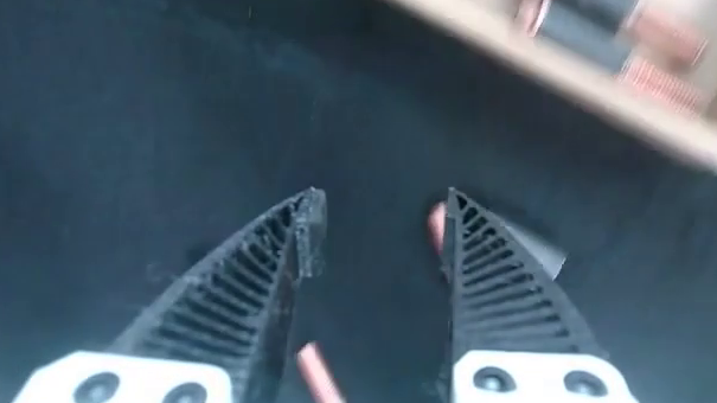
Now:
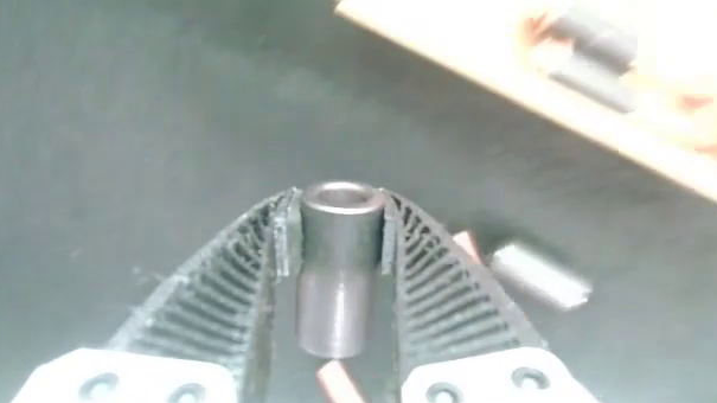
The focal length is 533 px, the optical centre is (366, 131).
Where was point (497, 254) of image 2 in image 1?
hidden
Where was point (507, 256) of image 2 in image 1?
hidden
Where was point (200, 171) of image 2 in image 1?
[190, 144]
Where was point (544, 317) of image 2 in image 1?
hidden
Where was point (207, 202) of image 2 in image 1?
[196, 175]
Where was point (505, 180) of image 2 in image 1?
[492, 156]
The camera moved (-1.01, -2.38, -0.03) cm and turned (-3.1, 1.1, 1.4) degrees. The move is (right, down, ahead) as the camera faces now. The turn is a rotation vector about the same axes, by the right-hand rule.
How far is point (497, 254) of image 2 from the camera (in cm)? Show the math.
Match in image 1: hidden, so can't triangulate
Depth by eye: about 22.0 cm
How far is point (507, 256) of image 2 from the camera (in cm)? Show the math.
Match in image 1: hidden, so can't triangulate
Depth by eye: about 21.9 cm
